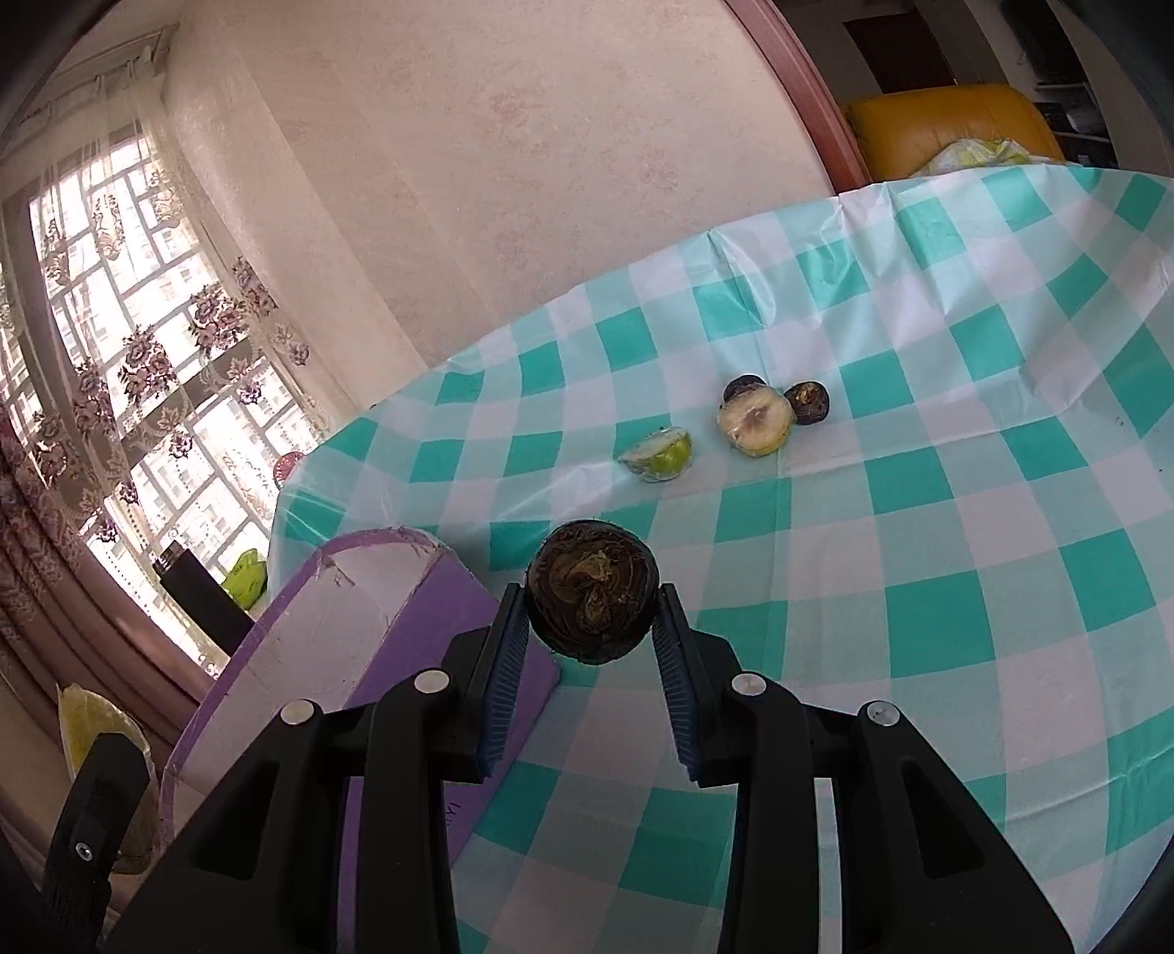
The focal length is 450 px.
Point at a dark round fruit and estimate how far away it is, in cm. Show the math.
Pixel: (593, 581)
Edges: (566, 655), (616, 526)
Size in the image = √((616 − 566)² + (655 − 526)²) = 138 px
True size ≈ 3.7 cm
Distance from the camera = focal length × true size ÷ size in the image = 450 × 3.7 ÷ 138 = 12.1 cm
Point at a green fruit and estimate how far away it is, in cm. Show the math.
Pixel: (662, 455)
Edges: (636, 473), (690, 437)
Size in the image = √((690 − 636)² + (473 − 437)²) = 65 px
True size ≈ 5.6 cm
Distance from the camera = focal length × true size ÷ size in the image = 450 × 5.6 ÷ 65 = 38.8 cm
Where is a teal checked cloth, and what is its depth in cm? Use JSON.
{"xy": [960, 548], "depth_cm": 18.9}
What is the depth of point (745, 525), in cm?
30.3
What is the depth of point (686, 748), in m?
0.074
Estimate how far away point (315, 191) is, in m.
0.637
